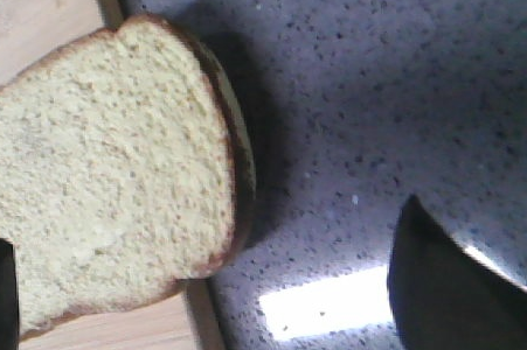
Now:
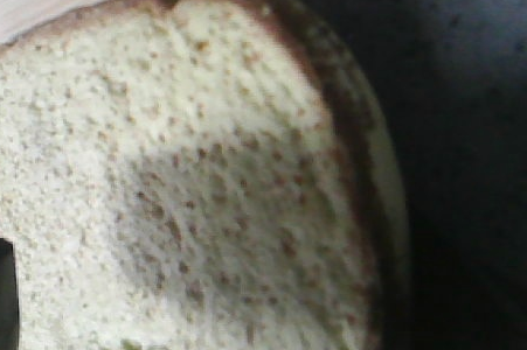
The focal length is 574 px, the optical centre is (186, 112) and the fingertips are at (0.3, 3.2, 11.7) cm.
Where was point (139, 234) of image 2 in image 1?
[104, 167]
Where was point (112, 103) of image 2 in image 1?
[83, 95]
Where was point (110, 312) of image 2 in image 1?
[86, 232]
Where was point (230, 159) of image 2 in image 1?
[154, 101]
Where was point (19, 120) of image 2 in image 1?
[12, 133]
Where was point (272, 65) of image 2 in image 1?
[170, 47]
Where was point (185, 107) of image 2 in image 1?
[127, 82]
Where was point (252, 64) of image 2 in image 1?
[160, 49]
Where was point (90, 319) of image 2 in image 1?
[71, 246]
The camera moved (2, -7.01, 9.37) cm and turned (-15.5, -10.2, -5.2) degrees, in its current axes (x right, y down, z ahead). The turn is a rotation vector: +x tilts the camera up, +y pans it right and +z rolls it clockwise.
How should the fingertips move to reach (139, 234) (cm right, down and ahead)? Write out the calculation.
Match in image 1: (104, 167)
Lens distortion: small
Corrected for the turn = (104, 167) rotated by (15.5, 10.2, 5.2) degrees = (209, 7)
Parallax in y = 7 − 234 = -227 px
Pixels from centre = 7 − 112 = -105 px
Depth = (focal length × move down − pixels from centre × move ahead) ÷ parallax = (574 × (-7.01) − (-105) × 9.37) ÷ (-227) = (-4023.74 − (-983.85)) ÷ (-227) = -3039.89 ÷ (-227) = 13.4 cm
Right of the camera = (x − centre x) × depth ÷ focal length = (139 − 186) × 13.4 ÷ 574 = -1.1 cm
Down from the camera = (y − centre y) × depth ÷ focal length = (234 − 112) × 13.4 ÷ 574 = 2.8 cm
From the fingertips = (right, down, depth) − fingertips = (-1.1, 2.8, 13.4) − (0.3, 3.2, 11.7) = (-1.4, -0.4, 1.7) cm
Is that point where the fingertips would close? no
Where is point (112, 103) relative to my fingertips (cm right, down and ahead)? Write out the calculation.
Match in image 1: (83, 95)
Lens distortion: small
Corrected for the turn = (83, 95) rotated by (15.5, 10.2, 5.2) degrees = (194, -69)
Parallax in y = -69 − 103 = -172 px
Pixels from centre = -69 − 112 = -181 px
Depth = (focal length × move down − pixels from centre × move ahead) ÷ parallax = (574 × (-7.01) − (-181) × 9.37) ÷ (-172) = (-4023.74 − (-1695.97)) ÷ (-172) = -2327.77 ÷ (-172) = 13.5 cm
Right of the camera = (x − centre x) × depth ÷ focal length = (112 − 186) × 13.5 ÷ 574 = -1.7 cm
Down from the camera = (y − centre y) × depth ÷ focal length = (103 − 112) × 13.5 ÷ 574 = -0.2 cm
From the fingertips = (right, down, depth) − fingertips = (-1.7, -0.2, 13.5) − (0.3, 3.2, 11.7) = (-2.0, -3.4, 1.8) cm
Is that point where the fingertips would close? no
